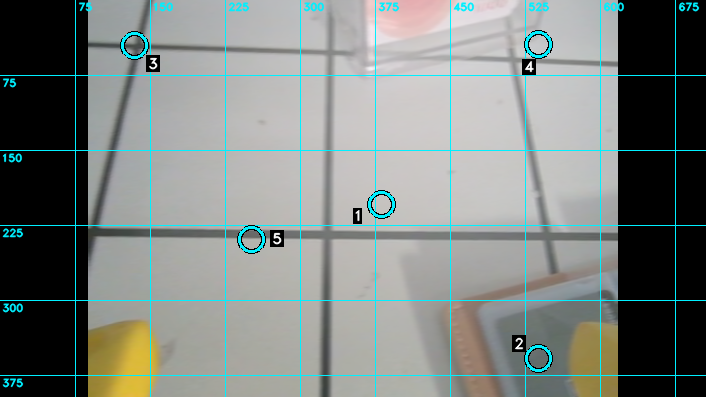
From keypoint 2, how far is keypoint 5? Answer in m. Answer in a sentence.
The estimated distance from keypoint 5 to keypoint 2 is 0.125m.
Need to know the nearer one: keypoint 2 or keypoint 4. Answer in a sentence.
Weighing keypoint 2 against keypoint 4 for camera distance, the nearer is keypoint 2.
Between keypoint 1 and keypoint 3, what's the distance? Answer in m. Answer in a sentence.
The distance of keypoint 1 from keypoint 3 is about 0.152m.
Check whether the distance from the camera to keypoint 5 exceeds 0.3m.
no
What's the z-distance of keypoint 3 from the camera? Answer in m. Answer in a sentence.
Relative to the camera, keypoint 3 sits at a depth of 0.214m.
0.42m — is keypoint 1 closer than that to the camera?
yes
